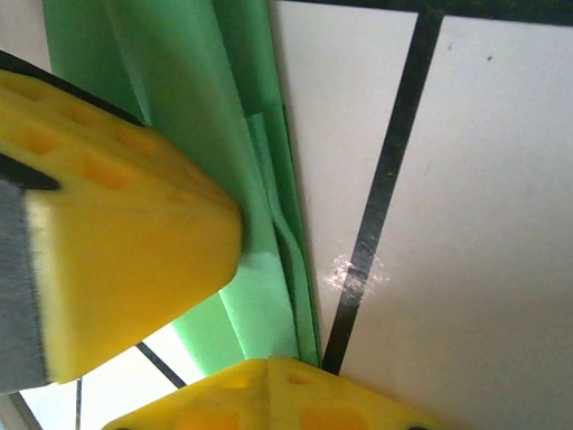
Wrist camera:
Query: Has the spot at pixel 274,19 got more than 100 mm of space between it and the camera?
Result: no
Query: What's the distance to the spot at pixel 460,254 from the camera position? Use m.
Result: I'd estimate 0.067 m.
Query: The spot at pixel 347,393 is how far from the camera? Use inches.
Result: 2.9 in, roughly.
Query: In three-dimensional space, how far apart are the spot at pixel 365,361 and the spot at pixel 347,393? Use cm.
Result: Looks like 0.8 cm.
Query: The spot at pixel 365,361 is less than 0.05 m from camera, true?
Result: no
